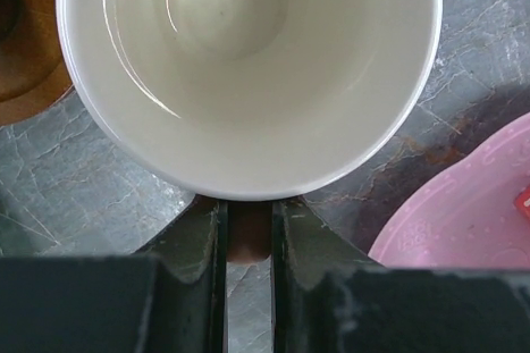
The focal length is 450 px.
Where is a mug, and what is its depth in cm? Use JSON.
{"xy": [304, 25], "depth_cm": 14.3}
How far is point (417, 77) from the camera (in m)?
0.11
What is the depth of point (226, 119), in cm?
12.8
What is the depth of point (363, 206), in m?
0.24
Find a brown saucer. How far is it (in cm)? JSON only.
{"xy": [15, 76], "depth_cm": 19.8}
